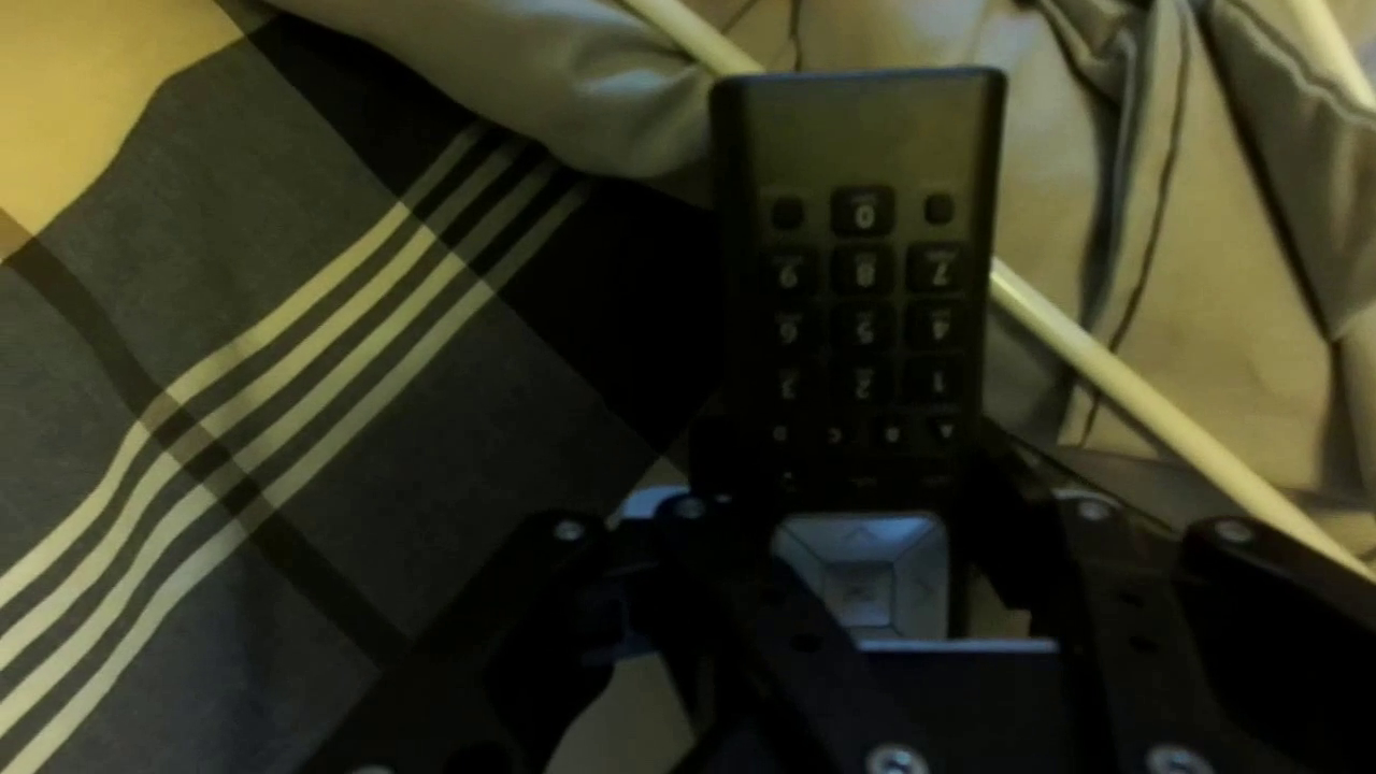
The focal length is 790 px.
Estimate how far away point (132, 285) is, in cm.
19.7
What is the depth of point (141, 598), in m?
0.182
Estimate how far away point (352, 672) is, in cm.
18.6
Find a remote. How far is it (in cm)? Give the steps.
Pixel: (853, 152)
Edge pixels: (857, 73), (872, 510)
Apparent size = √((872 − 857)² + (510 − 73)²) = 437 px
Physical size ≈ 7.5 cm
Distance = focal length × physical size ÷ apparent size = 790 × 7.5 ÷ 437 = 13.6 cm
